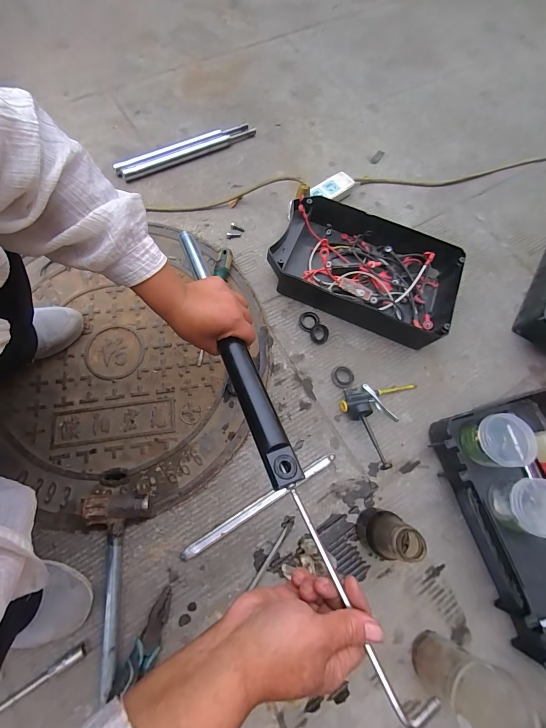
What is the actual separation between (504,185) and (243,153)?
2.271 ft

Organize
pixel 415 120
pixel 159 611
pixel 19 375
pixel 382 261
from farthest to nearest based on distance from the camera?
pixel 415 120, pixel 382 261, pixel 19 375, pixel 159 611

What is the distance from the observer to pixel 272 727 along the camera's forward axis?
1.611 feet

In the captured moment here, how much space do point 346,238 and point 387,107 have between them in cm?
52.8

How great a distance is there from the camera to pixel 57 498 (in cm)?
51.7

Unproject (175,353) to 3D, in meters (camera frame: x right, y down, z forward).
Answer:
(-0.198, -0.024, 0.622)

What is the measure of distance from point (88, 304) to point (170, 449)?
0.342 meters

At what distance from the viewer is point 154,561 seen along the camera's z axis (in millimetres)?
514

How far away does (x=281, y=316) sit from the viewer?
2.193ft

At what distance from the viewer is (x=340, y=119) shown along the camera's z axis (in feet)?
2.896

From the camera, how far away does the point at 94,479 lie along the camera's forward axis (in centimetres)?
53.5

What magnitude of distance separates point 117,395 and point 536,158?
126.0cm

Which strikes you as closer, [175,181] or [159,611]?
[159,611]

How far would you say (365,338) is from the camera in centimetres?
68.5

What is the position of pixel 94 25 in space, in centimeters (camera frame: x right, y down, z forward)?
(-55.6, -105.5, 85.7)

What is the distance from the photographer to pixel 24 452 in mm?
530

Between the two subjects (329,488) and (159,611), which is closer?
(159,611)

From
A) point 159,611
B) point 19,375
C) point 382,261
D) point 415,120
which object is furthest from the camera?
point 415,120

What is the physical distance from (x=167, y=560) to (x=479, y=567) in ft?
1.664

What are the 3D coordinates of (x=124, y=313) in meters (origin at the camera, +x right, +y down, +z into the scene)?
(-0.310, -0.106, 0.627)

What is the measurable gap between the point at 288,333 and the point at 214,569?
42.1 cm

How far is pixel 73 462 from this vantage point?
1.754 feet
